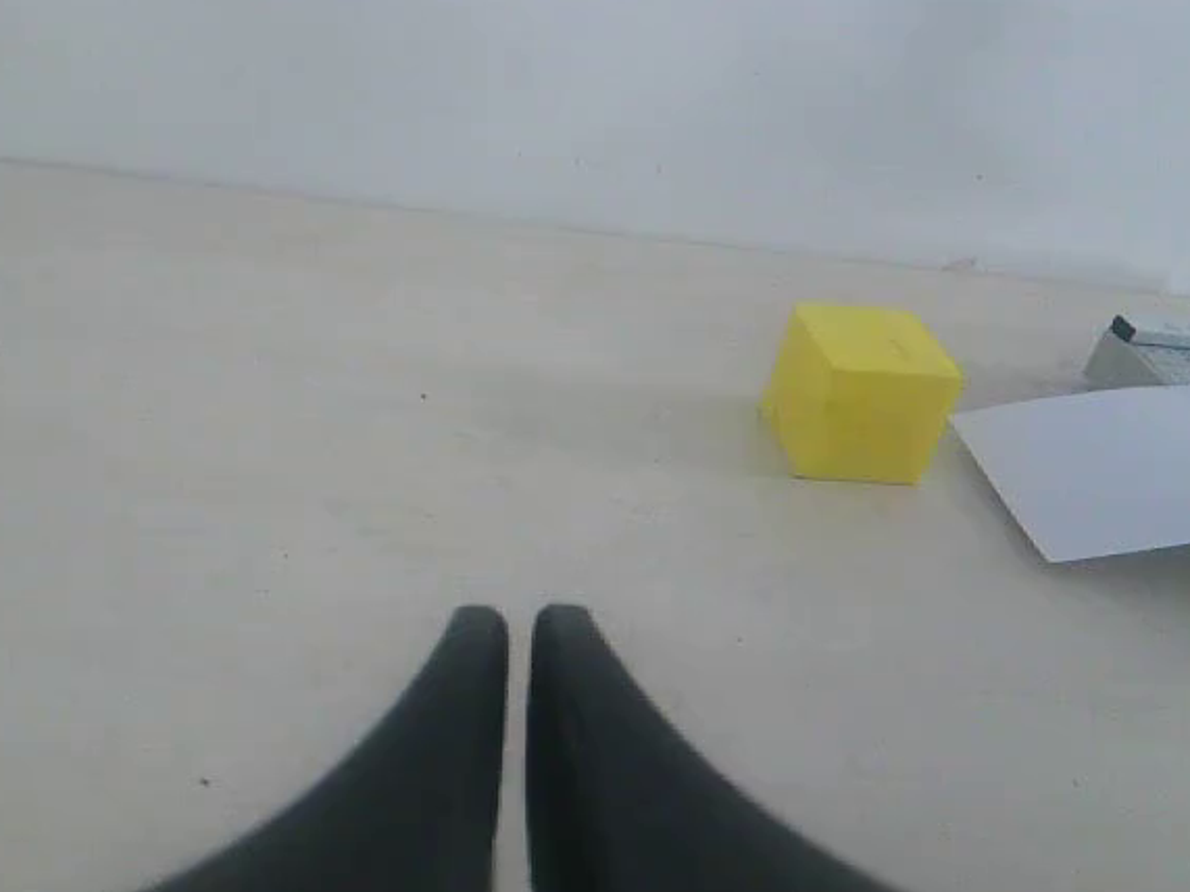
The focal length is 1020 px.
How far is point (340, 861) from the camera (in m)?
0.06
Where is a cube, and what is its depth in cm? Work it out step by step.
Pixel: (861, 392)
Endpoints: (767, 387), (958, 401)
Span in pixels = √((958 - 767)² + (401 - 387)²) = 192 px
Real span ≈ 9.1 cm
Distance = focal length · real span / span in pixels = 1020 · 9.1 / 192 = 48.3 cm
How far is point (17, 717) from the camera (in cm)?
31.3
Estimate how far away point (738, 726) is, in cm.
34.5
